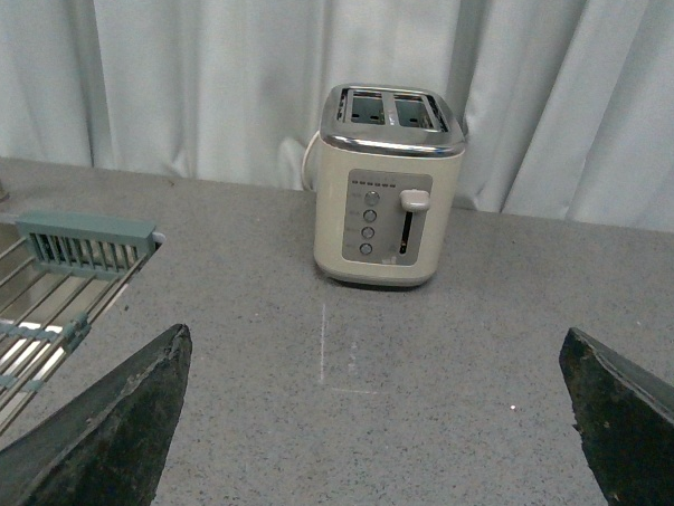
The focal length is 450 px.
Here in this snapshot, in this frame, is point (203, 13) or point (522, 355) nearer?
point (522, 355)

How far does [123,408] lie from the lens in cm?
7.1

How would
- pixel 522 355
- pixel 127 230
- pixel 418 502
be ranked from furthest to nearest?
pixel 127 230 → pixel 522 355 → pixel 418 502

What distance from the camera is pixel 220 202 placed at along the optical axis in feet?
2.296

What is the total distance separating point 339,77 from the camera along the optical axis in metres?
0.656

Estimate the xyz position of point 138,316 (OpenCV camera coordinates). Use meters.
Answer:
(-0.212, 0.068, 0.469)

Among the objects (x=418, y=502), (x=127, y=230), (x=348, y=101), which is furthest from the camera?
(x=127, y=230)

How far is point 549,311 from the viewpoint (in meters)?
0.524

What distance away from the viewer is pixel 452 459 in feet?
1.159

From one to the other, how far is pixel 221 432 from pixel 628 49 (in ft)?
2.151

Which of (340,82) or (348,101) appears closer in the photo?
(348,101)

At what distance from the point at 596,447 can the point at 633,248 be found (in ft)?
2.293

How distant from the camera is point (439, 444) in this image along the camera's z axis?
0.364 m

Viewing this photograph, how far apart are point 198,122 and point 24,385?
1.488ft

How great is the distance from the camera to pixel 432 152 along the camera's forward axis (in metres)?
0.433

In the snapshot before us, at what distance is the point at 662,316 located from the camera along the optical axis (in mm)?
531

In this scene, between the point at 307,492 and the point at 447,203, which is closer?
the point at 307,492

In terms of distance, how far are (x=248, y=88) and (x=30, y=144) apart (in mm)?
421

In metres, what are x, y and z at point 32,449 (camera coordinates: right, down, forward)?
(-0.043, 0.028, 0.062)

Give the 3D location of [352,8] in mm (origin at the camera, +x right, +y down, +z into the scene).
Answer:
(21, -331, 606)

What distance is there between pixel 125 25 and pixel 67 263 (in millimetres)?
354

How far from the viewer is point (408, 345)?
45.8cm

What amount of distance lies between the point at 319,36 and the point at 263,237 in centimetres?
30.0
